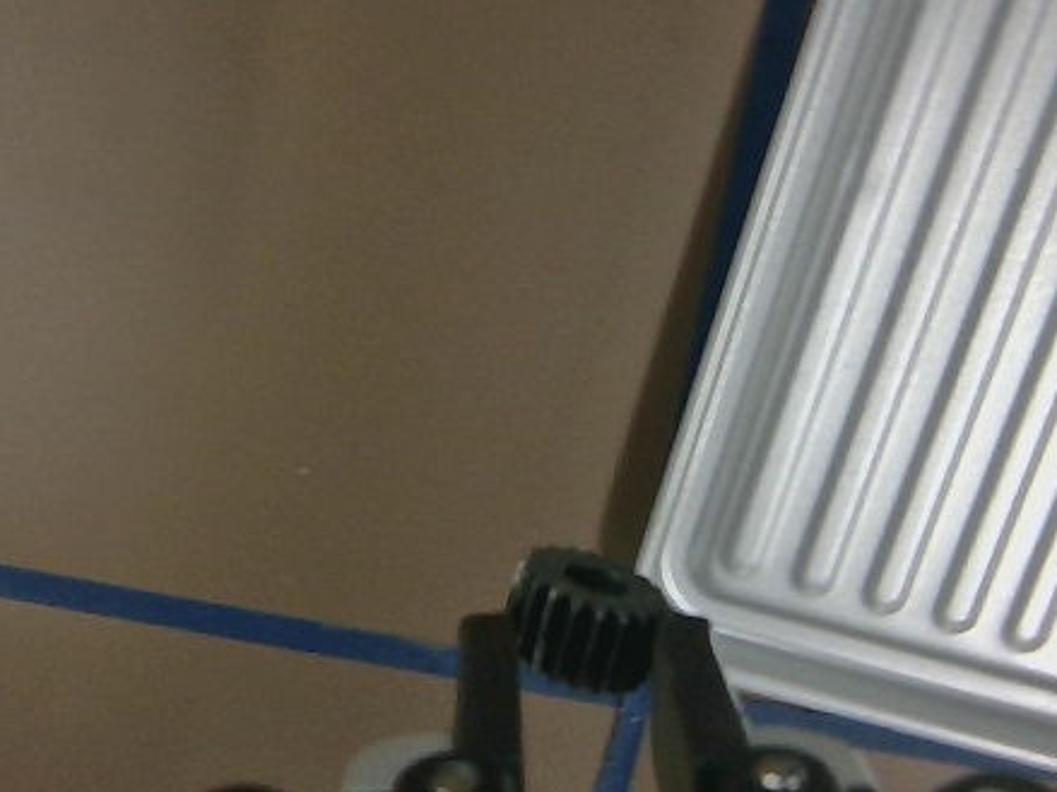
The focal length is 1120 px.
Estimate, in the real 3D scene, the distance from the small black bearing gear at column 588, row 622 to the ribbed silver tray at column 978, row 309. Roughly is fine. 176 mm
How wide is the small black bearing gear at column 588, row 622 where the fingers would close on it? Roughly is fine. 20 mm
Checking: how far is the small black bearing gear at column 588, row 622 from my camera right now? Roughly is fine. 147 mm
